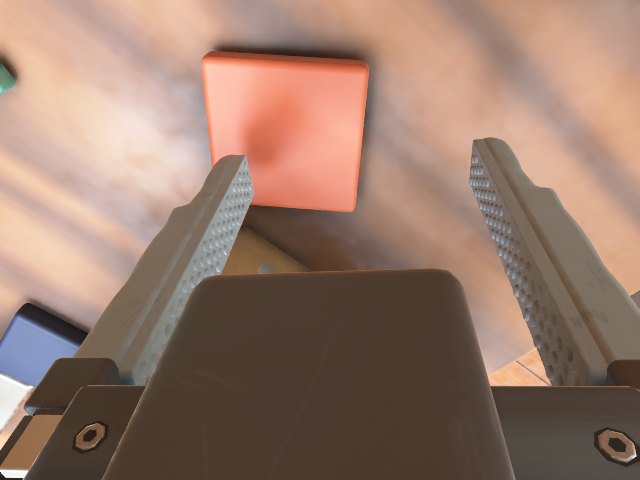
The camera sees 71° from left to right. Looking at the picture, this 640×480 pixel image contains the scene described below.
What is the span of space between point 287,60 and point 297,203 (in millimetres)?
58

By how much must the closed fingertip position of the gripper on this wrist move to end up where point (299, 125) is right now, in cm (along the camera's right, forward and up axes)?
(-2.2, 0.8, 1.8)

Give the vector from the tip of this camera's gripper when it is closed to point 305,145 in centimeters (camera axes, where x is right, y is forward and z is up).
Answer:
(-2.0, 1.2, 1.1)

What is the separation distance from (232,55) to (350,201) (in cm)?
7.3

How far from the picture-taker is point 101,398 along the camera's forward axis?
0.067 meters

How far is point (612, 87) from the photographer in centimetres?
16.8

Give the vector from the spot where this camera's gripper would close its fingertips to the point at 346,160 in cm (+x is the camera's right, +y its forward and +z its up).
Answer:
(-0.3, 1.5, 0.5)

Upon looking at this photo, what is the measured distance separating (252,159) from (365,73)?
0.056 meters

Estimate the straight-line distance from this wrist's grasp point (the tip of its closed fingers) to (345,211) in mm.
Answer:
33

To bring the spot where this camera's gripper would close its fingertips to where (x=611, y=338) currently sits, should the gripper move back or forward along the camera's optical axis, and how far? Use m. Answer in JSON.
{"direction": "back", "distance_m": 0.088}

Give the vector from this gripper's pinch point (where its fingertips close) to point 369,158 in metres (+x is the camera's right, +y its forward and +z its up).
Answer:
(0.007, 0.026, 0.008)

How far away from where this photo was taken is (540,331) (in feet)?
0.312

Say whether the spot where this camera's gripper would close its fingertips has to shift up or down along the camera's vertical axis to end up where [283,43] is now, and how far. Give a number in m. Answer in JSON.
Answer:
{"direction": "up", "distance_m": 0.047}

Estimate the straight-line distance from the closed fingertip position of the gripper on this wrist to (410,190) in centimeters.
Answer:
4.3

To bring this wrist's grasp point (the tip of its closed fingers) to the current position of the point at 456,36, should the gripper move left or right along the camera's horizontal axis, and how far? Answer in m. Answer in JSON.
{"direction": "right", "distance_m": 0.036}

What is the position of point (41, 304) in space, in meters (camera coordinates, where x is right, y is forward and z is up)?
(-0.162, 0.261, -0.037)

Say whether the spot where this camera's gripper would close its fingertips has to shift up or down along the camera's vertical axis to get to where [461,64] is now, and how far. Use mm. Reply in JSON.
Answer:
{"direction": "up", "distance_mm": 39}

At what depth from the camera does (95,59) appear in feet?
0.583

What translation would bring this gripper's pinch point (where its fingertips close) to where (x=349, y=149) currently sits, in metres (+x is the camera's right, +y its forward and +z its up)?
(-0.002, 0.012, 0.009)

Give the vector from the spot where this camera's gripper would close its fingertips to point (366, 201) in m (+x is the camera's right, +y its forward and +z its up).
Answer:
(0.007, 0.039, -0.009)
